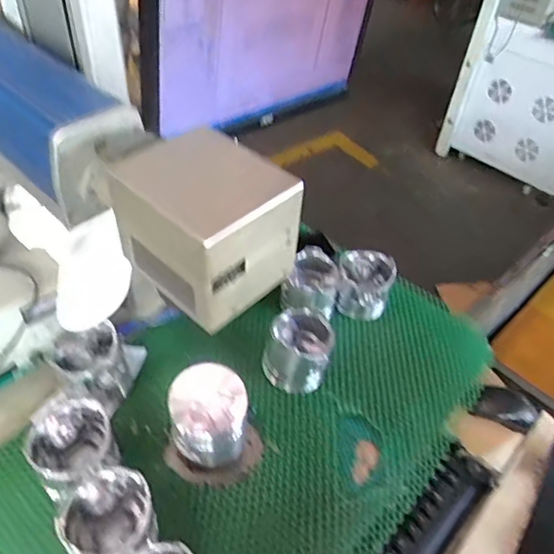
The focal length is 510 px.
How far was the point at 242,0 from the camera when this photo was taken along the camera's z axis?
0.633 m

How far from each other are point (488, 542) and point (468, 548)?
0.028 meters

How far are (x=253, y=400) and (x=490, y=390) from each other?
1.215 feet

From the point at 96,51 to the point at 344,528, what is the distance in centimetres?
61.0

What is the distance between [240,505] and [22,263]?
16.60 inches

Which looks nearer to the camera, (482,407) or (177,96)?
(177,96)

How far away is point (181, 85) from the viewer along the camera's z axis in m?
0.639

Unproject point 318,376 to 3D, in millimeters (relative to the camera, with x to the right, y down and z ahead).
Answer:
(61, 144, 755)

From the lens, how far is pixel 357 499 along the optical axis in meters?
0.641

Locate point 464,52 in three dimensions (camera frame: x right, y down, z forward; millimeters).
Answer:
(876, -1050, 2303)

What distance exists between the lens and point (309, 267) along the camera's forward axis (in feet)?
2.753

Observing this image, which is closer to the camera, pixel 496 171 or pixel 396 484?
pixel 396 484

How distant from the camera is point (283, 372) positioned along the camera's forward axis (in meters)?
0.727

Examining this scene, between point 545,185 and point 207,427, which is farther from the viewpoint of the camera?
point 545,185

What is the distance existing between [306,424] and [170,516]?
0.661ft

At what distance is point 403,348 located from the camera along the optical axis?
82.3 cm

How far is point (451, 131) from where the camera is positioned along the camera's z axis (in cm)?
249.7

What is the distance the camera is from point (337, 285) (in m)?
0.819

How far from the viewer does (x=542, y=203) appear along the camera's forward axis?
2365 millimetres

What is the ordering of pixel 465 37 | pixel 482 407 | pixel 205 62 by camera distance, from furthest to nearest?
pixel 465 37, pixel 482 407, pixel 205 62

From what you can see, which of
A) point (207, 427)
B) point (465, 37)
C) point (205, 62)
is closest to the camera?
point (207, 427)

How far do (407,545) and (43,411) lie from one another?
0.511m

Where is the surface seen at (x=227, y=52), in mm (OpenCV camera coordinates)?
(-67, -304, 670)
